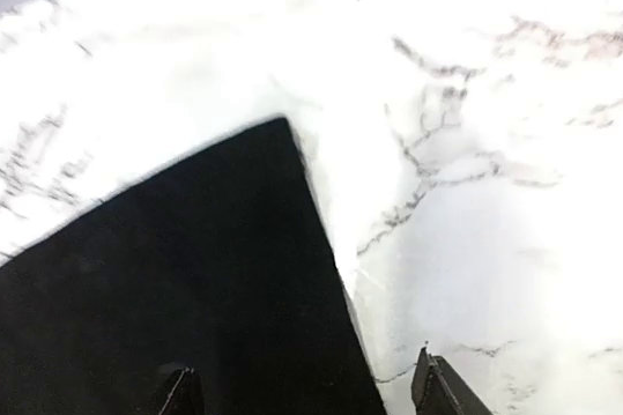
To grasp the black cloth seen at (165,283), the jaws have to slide left.
